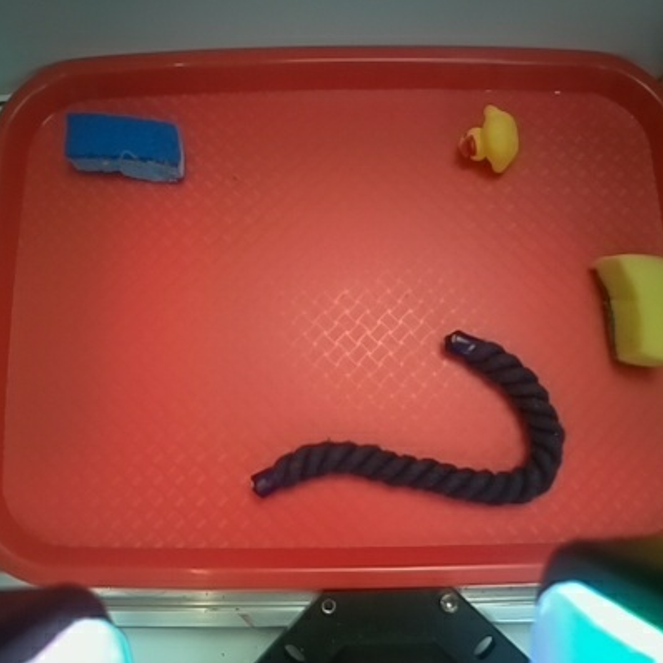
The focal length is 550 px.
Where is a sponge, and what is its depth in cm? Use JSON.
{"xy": [650, 289], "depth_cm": 28.1}
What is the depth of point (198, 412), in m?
0.295
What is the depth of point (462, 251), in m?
0.306
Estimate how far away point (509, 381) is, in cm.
29.1
